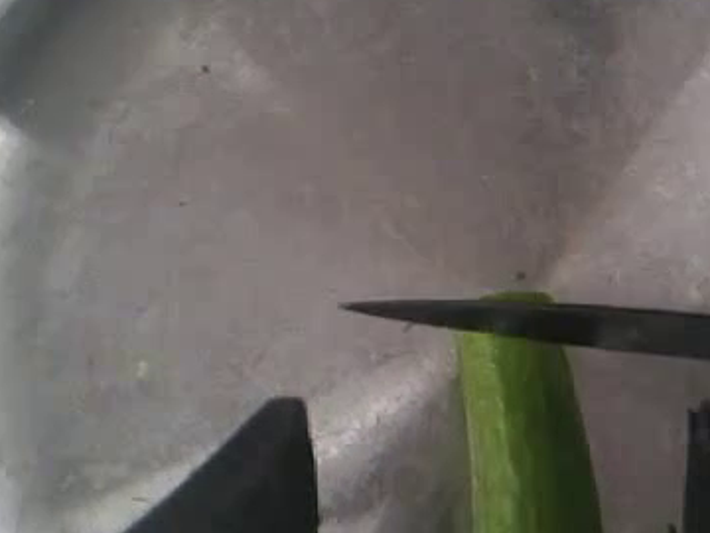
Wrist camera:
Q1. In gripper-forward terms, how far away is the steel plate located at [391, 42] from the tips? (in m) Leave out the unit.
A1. 0.136

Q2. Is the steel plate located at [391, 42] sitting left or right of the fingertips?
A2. left

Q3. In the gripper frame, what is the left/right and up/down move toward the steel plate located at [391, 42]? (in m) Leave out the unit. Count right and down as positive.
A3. -0.026, -0.027

